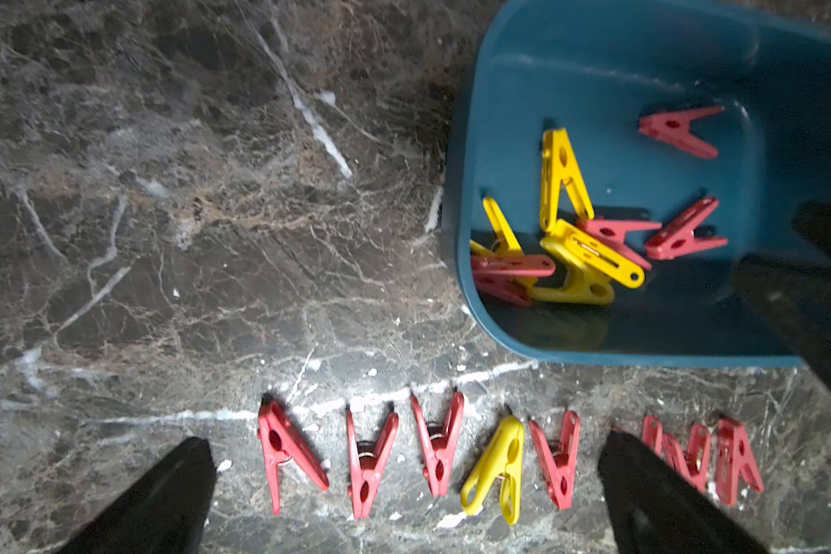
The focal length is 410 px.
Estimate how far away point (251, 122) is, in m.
0.22
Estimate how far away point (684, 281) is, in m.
0.27
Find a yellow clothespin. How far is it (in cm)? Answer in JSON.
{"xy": [503, 460], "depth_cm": 24.2}
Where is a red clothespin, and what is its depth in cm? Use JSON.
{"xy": [285, 447], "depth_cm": 21.8}
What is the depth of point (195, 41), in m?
0.21
